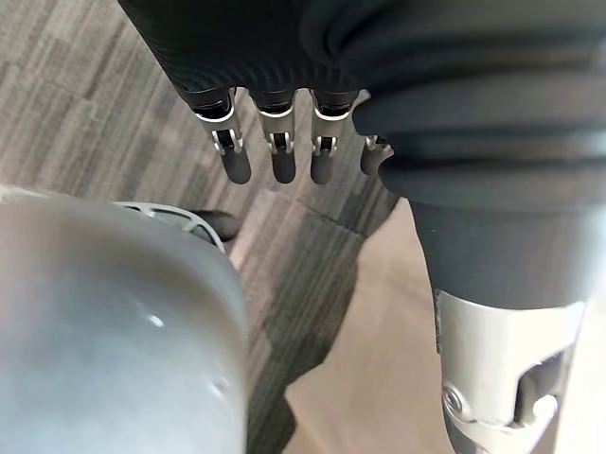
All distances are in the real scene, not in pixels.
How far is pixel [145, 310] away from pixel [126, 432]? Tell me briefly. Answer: 0.051 m or so.
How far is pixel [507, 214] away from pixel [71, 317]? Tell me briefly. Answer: 0.151 m or so.
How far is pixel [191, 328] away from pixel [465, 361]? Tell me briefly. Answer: 0.128 m or so.
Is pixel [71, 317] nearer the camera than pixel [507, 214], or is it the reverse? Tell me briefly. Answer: Closer: pixel [507, 214]
